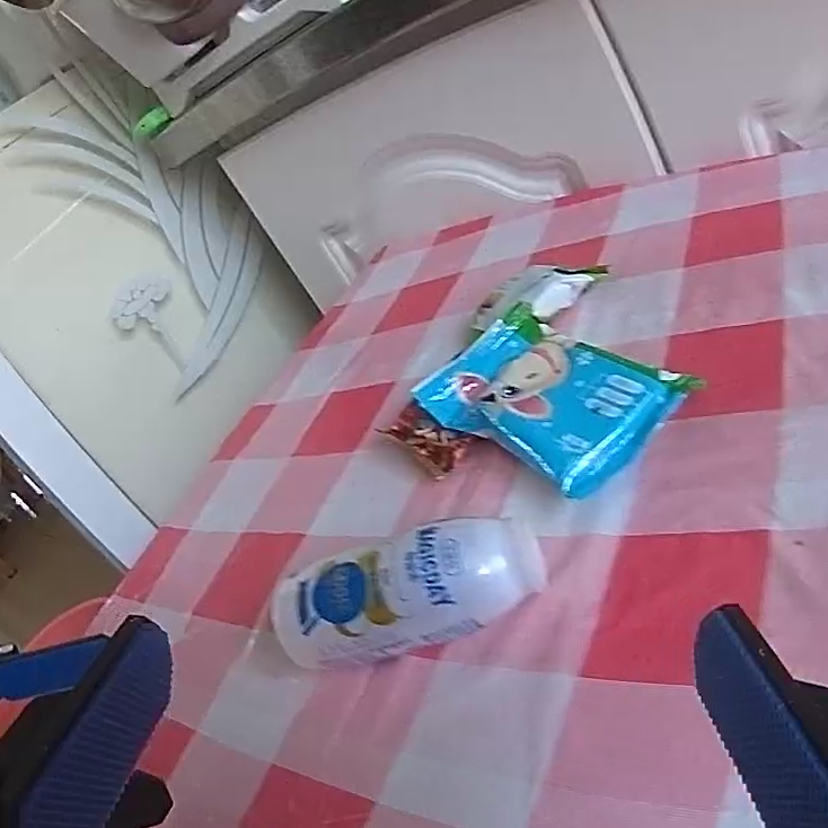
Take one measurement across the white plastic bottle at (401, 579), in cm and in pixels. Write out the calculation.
Real size ≈ 4.0 cm
Edge pixels: (388, 538), (423, 647)
Size in the image = √((423 - 388)² + (647 - 538)²) = 114 px
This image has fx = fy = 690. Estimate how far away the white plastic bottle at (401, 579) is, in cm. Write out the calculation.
Distance = focal length · real size / size in the image = 690 · 4.0 / 114 = 24.2 cm
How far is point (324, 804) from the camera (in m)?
0.215
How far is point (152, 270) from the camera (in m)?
0.666
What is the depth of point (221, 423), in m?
0.733
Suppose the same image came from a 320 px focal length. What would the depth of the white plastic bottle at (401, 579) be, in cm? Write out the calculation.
Distance = focal length · real size / size in the image = 320 · 4.0 / 114 = 11.2 cm
